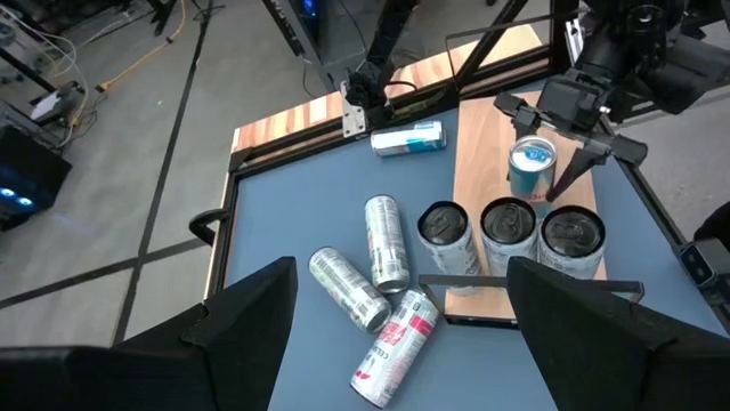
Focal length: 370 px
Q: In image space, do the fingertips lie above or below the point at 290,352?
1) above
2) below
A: 1
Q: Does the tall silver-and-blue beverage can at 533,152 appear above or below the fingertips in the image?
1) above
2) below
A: 1
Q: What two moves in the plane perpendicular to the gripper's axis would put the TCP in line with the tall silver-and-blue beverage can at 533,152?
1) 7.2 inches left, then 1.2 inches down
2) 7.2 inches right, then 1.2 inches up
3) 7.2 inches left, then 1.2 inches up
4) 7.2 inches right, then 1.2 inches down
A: 4
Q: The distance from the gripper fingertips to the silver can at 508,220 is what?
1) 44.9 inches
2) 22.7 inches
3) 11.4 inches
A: 3
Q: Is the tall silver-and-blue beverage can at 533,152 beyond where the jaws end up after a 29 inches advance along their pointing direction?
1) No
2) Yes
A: 1
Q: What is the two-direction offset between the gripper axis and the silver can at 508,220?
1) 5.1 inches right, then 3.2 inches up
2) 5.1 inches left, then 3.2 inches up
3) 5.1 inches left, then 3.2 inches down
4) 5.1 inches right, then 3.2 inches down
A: 4
